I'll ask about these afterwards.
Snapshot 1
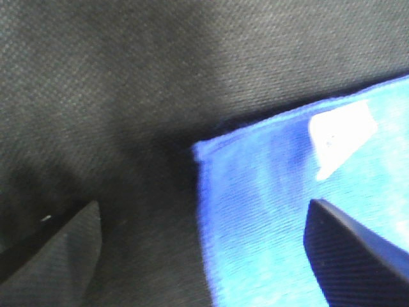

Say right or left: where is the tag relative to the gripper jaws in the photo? right
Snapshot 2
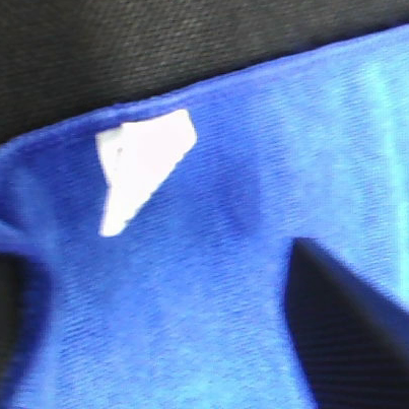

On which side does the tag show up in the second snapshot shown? left
